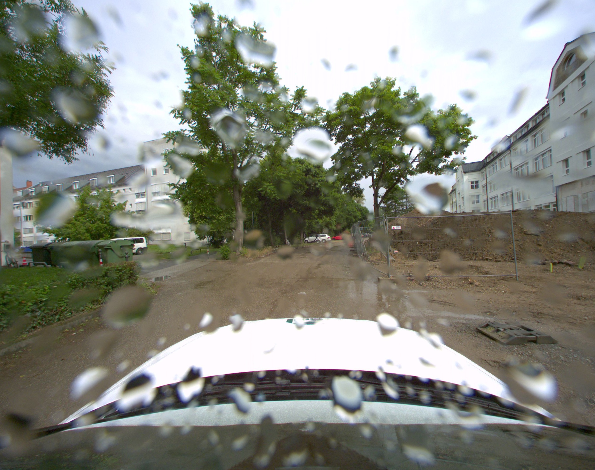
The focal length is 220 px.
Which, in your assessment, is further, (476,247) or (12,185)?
(12,185)

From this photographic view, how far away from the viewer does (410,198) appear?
225ft

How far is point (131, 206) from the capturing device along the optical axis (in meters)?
43.5

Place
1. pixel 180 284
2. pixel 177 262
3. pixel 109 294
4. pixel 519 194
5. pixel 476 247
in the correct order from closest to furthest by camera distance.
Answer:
pixel 109 294 < pixel 180 284 < pixel 476 247 < pixel 177 262 < pixel 519 194

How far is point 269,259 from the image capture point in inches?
538

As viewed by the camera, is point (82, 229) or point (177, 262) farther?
point (82, 229)

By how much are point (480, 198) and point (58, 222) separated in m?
84.6

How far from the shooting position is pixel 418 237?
1528 cm

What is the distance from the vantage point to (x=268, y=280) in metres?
7.49

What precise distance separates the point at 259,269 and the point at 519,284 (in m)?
8.63

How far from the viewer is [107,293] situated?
4849 mm

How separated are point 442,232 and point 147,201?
47.9 m

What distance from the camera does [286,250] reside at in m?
19.8

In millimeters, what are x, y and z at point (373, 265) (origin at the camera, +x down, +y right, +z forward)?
(1389, 3192, 9925)

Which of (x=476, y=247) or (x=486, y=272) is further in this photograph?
(x=476, y=247)

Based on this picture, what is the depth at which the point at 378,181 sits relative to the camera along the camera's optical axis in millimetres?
15189

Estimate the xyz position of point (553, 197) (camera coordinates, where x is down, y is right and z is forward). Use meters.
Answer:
(-5.32, 37.12, 32.82)

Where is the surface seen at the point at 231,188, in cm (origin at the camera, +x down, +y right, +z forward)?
(-284, -453, 1427)

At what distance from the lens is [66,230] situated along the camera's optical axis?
26.4m

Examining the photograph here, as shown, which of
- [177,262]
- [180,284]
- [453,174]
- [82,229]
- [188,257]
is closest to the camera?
[180,284]

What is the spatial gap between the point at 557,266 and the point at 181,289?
12269 mm

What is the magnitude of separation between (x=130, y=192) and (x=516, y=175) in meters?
75.0

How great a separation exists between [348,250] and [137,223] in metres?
44.4
